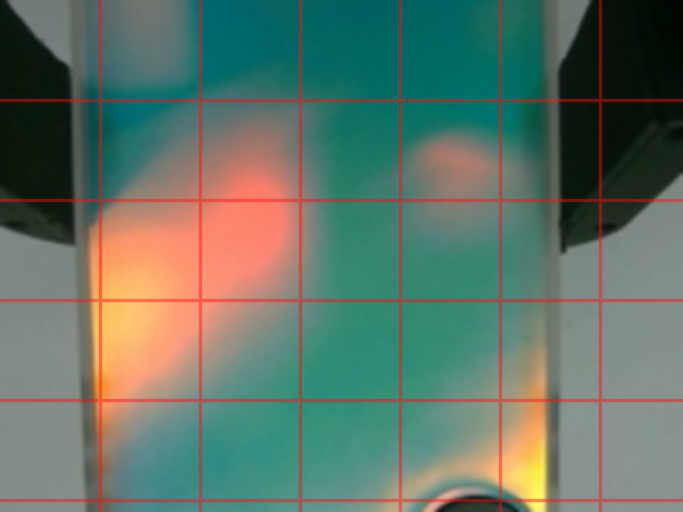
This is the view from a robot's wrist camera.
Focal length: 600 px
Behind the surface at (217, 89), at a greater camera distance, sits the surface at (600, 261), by 12.2 centimeters.
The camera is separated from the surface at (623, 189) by 7.5 centimeters.
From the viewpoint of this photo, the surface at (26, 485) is 25.4 centimeters away.
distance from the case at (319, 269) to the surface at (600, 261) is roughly 15.4 centimeters
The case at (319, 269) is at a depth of 8.1 centimeters.
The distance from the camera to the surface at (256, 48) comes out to 8.0 centimeters.
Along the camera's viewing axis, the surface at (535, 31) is 7.7 centimeters out.
